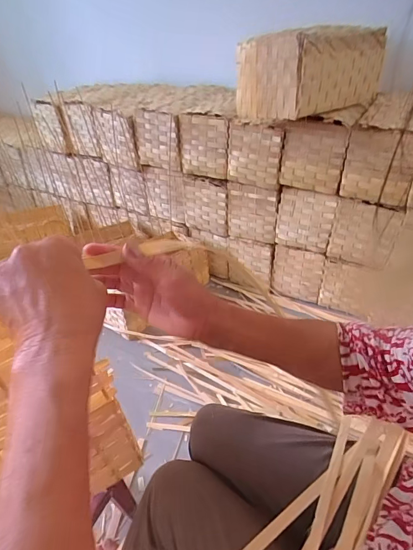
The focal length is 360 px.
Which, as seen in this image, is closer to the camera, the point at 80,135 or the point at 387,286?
the point at 387,286

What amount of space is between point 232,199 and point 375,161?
1.520ft

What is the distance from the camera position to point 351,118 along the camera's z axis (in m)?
1.000

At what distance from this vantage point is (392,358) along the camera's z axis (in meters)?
0.371

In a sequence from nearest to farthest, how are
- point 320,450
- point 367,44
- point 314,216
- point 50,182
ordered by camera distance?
point 320,450 → point 367,44 → point 314,216 → point 50,182

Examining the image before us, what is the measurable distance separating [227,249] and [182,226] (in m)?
0.210

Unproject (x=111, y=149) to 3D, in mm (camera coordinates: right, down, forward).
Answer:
(-370, -487, 1378)

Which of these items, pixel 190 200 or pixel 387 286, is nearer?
pixel 387 286

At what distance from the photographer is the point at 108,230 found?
1.487 meters

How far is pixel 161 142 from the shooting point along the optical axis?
4.079ft

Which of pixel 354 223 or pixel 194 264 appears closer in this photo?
pixel 354 223

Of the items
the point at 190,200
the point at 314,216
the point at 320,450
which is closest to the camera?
the point at 320,450

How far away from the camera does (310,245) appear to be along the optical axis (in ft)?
3.953

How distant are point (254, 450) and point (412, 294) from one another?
90.8cm

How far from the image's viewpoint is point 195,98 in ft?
4.297

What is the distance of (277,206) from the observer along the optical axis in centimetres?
118.6

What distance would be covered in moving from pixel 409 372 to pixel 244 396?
72.7 centimetres

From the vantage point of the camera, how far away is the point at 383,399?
38.3 cm

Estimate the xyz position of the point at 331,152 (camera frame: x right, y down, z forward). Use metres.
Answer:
(0.351, -0.344, 1.002)

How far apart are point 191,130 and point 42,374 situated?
3.572 feet

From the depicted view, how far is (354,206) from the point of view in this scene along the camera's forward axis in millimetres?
1068

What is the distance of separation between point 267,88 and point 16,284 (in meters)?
0.863

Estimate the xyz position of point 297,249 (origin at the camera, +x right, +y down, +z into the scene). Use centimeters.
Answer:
(31.4, -8.7, 123.7)
